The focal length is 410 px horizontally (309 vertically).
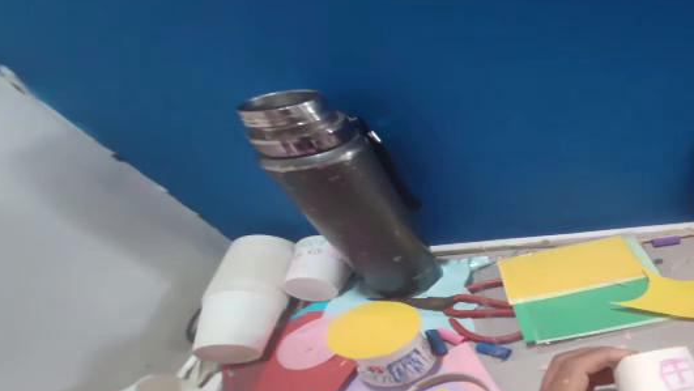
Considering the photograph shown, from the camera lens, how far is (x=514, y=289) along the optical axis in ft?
1.273

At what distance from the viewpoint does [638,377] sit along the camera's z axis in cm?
17.2

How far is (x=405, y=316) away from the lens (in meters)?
0.323

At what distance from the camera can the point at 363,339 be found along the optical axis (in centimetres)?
32.4

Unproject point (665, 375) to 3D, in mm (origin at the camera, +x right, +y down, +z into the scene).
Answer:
(155, 122, 161)

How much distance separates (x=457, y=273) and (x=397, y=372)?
0.171 m

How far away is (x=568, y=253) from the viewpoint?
407 millimetres

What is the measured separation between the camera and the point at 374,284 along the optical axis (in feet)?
1.523

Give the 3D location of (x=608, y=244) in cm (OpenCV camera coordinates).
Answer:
(26.3, 5.4, 39.9)

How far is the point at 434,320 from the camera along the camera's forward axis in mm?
398

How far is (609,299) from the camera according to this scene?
322 millimetres

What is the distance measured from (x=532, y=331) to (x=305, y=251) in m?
0.275

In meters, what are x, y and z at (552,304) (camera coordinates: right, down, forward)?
(0.170, 0.125, 0.344)

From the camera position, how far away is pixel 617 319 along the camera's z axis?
0.300 m

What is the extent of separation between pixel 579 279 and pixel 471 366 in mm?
157

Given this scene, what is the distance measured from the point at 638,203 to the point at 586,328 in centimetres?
24.2
